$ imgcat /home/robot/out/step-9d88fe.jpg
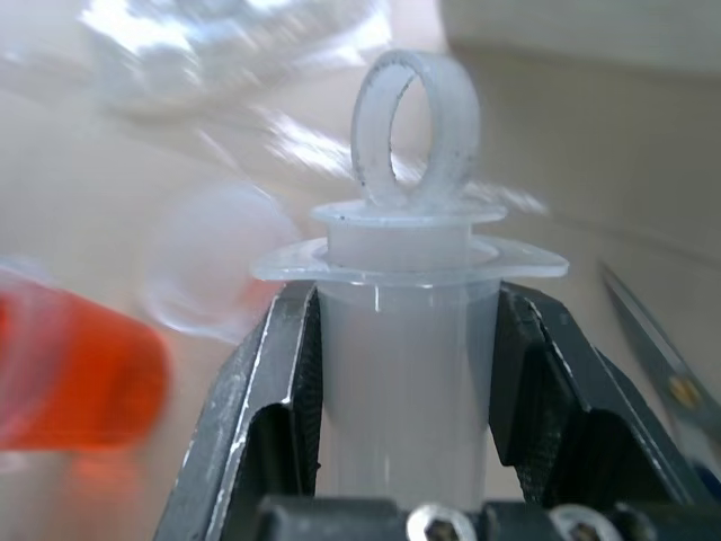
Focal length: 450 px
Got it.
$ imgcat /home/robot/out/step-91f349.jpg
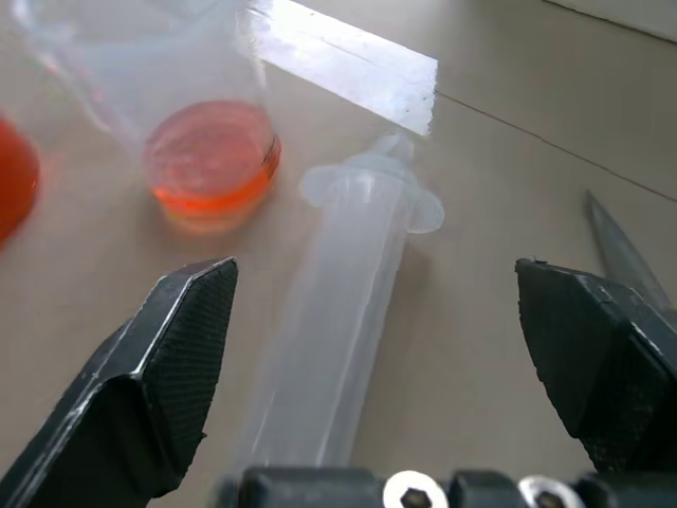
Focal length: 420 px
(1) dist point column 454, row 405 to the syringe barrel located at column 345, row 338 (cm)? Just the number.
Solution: 4.4
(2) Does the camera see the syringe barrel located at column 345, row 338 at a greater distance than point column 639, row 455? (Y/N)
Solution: Y
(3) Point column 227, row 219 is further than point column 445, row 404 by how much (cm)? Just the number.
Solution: 4.8
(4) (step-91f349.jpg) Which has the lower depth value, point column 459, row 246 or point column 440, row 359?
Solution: point column 440, row 359
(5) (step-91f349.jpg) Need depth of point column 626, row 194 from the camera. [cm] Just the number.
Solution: 18.4
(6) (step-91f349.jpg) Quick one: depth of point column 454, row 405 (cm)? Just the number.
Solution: 13.9
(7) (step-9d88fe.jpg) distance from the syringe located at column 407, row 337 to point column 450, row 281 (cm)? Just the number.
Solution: 1.2
